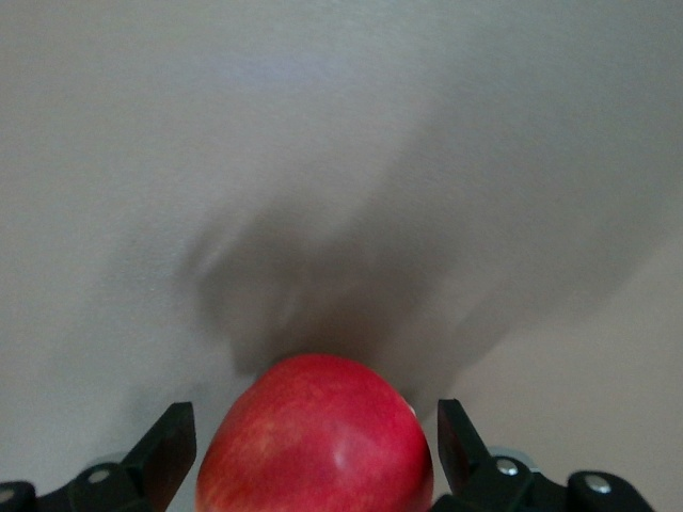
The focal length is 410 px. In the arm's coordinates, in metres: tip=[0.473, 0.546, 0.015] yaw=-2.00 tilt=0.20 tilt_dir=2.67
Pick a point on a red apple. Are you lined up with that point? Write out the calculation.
Red apple: pixel (314, 442)
Spot straight below the gripper: (318, 391)
Offset right in the image ≈ 0.003 m
Offset up in the image ≈ 0.025 m (as if seen from straight overhead; perspective puts the point's pixel below the landing spot)
Image right, in the arm's axes = (cos(yaw), sin(yaw)) = (cos(-2.00), sin(-2.00)) = (-0.416, -0.909)
Image up, in the arm's axes = (-sin(yaw), cos(yaw)) = (0.909, -0.416)
Move = offset right · image right + offset up · image up = 0.003 · (-0.416, -0.909) + 0.025 · (0.909, -0.416) = (0.021, -0.013) m
Target = tip + move = (0.473, 0.546) + (0.021, -0.013) = (0.494, 0.533) m
Distance to move = √(0.021² + (-0.013)²) = 0.025 m
Lined up (within 0.02 m)? 0.025 ≥ 0.02, so no
